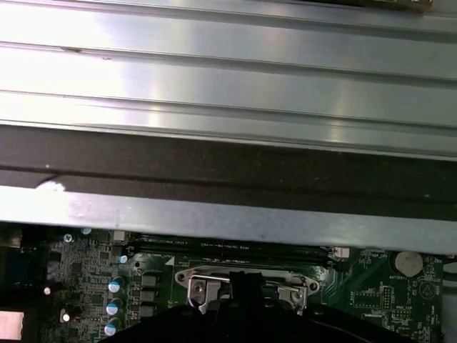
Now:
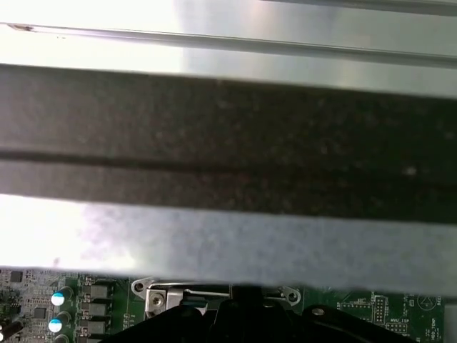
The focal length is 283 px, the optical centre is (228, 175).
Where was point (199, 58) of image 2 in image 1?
[230, 79]
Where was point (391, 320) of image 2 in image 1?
[397, 307]
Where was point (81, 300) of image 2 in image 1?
[131, 288]
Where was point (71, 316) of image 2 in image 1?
[122, 302]
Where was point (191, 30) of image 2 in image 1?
[222, 54]
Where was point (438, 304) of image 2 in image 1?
[437, 293]
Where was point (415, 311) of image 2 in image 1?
[417, 300]
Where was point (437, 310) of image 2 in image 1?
[436, 298]
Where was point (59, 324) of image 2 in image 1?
[115, 308]
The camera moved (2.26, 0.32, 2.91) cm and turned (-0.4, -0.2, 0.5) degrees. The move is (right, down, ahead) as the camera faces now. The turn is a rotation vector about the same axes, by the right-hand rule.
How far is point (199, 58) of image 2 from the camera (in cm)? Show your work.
Match in image 1: (230, 79)
Lens distortion: small
Corrected for the turn = (230, 79) rotated by (0.4, 0.2, -0.5) degrees = (230, 77)
Parallax in x = 230 − 199 = 31 px
Pixels from centre = 230 − 228 = 2 px
Depth = (focal length × move right − pixels from centre × move ahead) / parallax = (283 × 2.26 − 2 × 2.91) / 31 = (639.58 − 5.82) / 31 = 633.76 / 31 = 20.4 cm
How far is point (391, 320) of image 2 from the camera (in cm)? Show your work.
Match in image 1: (397, 307)
Lens distortion: small
Corrected for the turn = (397, 307) rotated by (0.4, 0.2, -0.5) degrees = (399, 303)
Parallax in y = 303 − 320 = -17 px
Pixels from centre = 303 − 175 = 128 px
Depth = (focal length × move down − pixels from centre × move ahead) / parallax = (283 × 0.32 − 128 × 2.91) / (-17) = (90.56 − 372.48) / (-17) = -281.92 / (-17) = 16.6 cm
